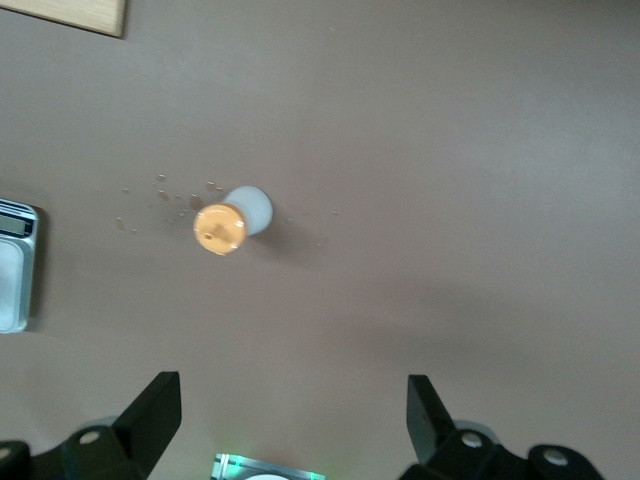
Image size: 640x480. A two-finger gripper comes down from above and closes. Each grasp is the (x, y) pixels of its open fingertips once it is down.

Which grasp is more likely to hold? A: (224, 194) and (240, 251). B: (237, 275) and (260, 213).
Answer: A

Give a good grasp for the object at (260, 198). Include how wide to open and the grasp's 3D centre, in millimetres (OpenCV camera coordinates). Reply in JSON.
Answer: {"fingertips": [[210, 195], [247, 250]], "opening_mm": 72, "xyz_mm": [-105, -21, 435]}

